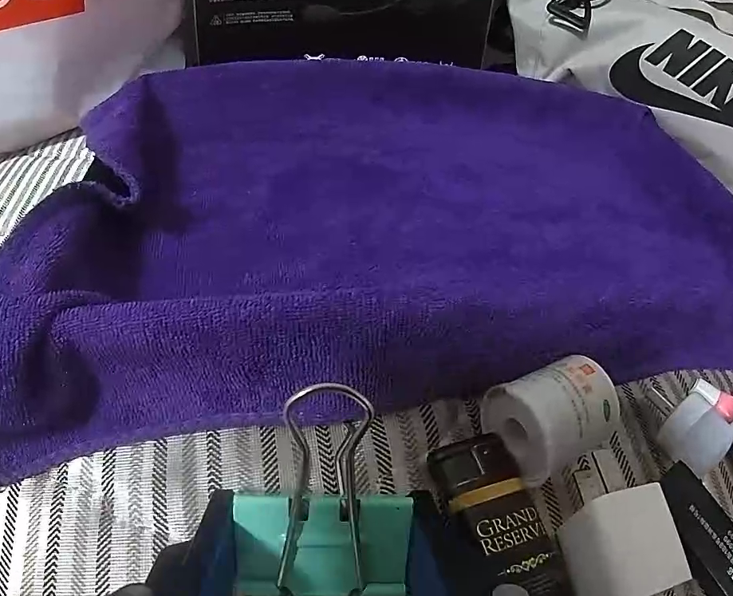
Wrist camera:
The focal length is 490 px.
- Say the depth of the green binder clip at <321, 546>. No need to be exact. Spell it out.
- Ninety-nine millimetres
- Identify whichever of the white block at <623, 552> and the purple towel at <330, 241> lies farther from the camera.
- The purple towel
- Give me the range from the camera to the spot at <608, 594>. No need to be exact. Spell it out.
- Eighty-eight millimetres
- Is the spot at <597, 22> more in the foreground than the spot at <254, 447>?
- No
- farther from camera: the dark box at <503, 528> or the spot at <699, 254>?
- The spot at <699, 254>
